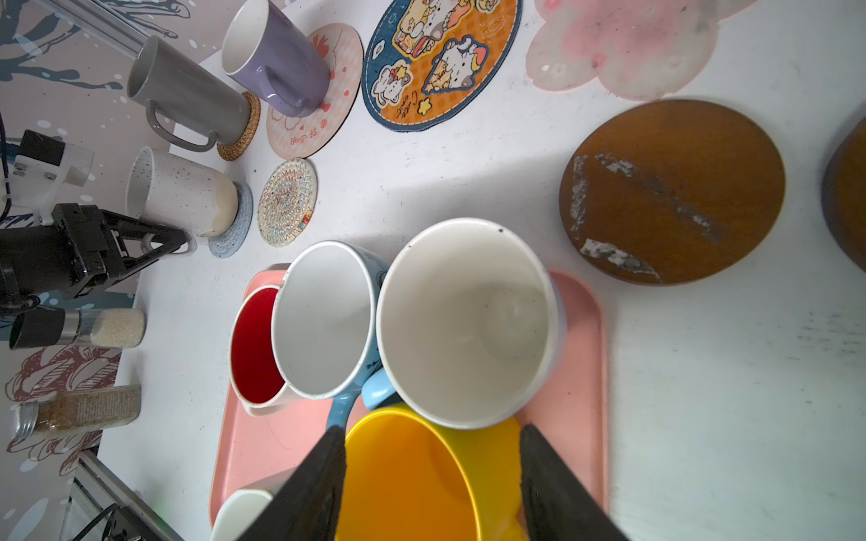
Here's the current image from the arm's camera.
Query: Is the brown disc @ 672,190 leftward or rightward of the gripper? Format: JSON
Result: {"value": "right"}
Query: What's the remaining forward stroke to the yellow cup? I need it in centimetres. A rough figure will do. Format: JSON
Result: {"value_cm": 6}
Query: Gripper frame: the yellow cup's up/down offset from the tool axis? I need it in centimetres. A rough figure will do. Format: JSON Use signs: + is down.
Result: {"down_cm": 12}
